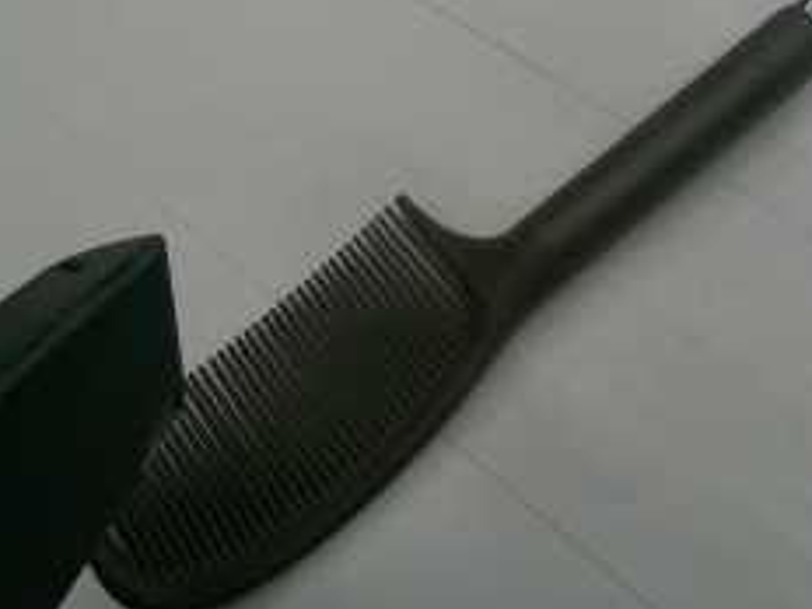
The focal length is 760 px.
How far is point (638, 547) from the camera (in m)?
0.161
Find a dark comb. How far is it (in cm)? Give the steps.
Pixel: (320, 400)
Edges: (106, 586), (792, 4)
Size in pixels = √((792 − 106)² + (586 − 4)²) = 900 px
Real size ≈ 21.2 cm
Distance from the camera = focal length × real size / size in pixels = 760 × 21.2 / 900 = 17.9 cm
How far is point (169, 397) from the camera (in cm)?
8.7
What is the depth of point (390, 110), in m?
0.208
